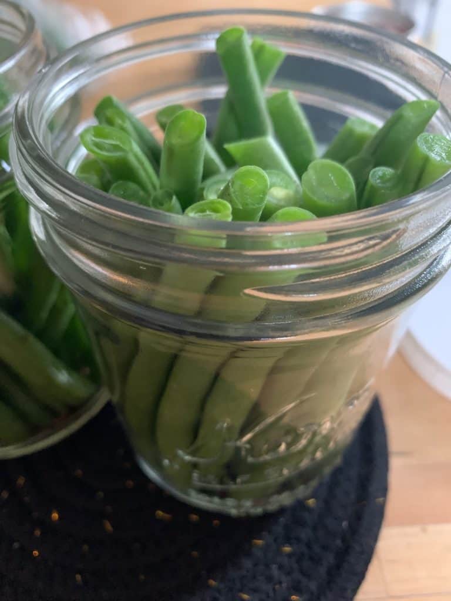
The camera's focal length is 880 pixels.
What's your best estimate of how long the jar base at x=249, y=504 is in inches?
around 2.2 inches
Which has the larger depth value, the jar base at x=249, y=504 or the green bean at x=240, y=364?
I think the jar base.
